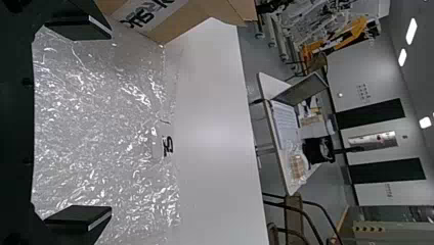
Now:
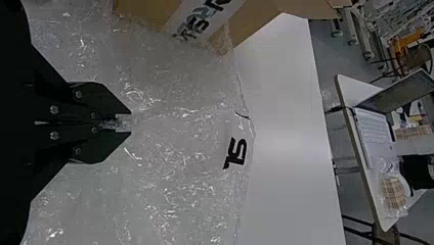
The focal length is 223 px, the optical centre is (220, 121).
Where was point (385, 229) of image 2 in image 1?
[291, 193]
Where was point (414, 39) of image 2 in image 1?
[316, 46]
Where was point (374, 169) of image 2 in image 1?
[284, 149]
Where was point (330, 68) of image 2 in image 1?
[253, 66]
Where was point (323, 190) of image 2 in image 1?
[247, 160]
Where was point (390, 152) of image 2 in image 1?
[296, 136]
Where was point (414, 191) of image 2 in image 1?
[311, 165]
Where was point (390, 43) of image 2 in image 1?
[300, 48]
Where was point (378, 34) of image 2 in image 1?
[291, 39]
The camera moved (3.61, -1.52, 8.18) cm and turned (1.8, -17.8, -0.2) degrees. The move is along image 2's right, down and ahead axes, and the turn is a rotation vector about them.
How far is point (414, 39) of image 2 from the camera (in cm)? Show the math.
Match in image 1: (316, 46)
Lens distortion: small
With the camera's turn undone = (316, 46) rotated by (-1.8, 17.8, 0.2) degrees = (413, 39)
Disparity in x = 413 − 414 = -1 px, too small to triangulate
Estimated depth ≈ 489.2 cm
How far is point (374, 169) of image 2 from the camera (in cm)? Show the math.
Match in image 1: (284, 149)
Lens distortion: small
With the camera's turn undone = (284, 149) rotated by (-1.8, 17.8, 0.2) degrees = (370, 162)
Disparity in y = 162 − 169 = -7 px, too small to triangulate
Estimated depth ≈ 82.7 cm
